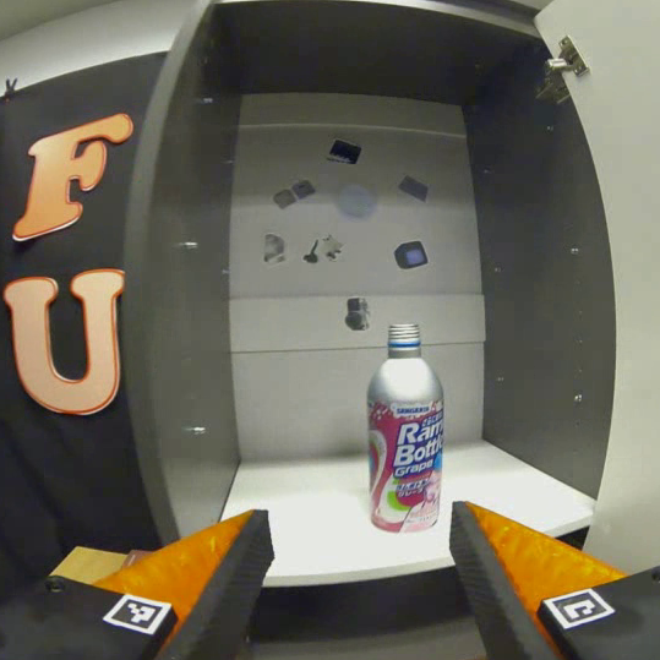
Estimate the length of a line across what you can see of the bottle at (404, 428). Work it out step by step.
Real size ≈ 6.4 cm
Edge pixels: (367, 428), (443, 428)
Size in the image = 443 − 367 = 76 px
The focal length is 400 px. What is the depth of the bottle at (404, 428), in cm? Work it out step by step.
Distance from the camera = focal length × real size / size in the image = 400 × 6.4 / 76 = 33.7 cm
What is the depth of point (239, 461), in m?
0.529
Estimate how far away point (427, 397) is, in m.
0.317
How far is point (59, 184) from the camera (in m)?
0.632
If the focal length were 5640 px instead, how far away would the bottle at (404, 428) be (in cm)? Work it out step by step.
Distance from the camera = focal length × real size / size in the image = 5640 × 6.4 / 76 = 474.9 cm
